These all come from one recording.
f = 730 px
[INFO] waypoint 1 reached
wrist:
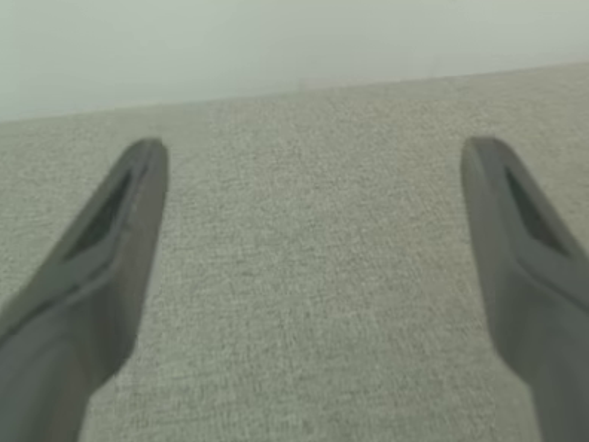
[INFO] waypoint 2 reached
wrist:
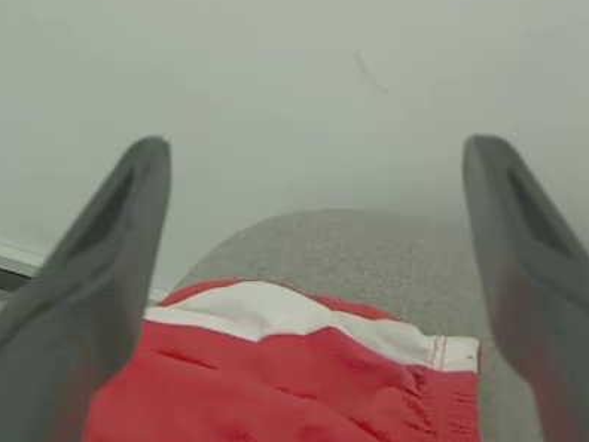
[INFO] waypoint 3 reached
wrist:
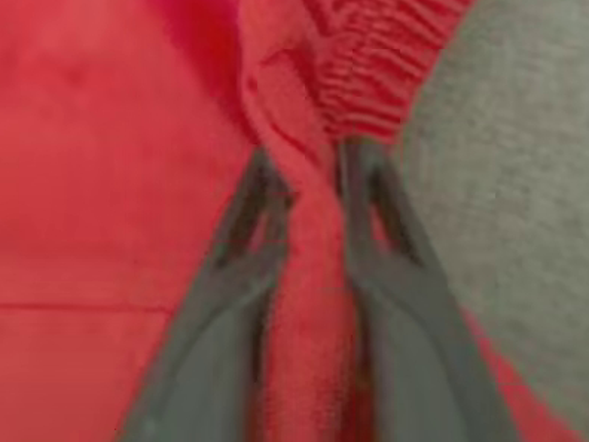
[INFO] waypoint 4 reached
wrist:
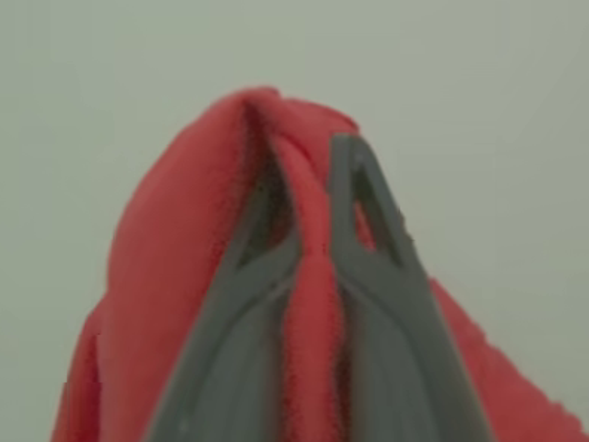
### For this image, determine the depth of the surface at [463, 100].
Around 0.437 m

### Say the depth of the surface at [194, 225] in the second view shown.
Around 0.657 m

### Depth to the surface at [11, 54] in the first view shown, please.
Around 0.485 m

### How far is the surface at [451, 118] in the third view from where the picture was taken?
Around 0.114 m

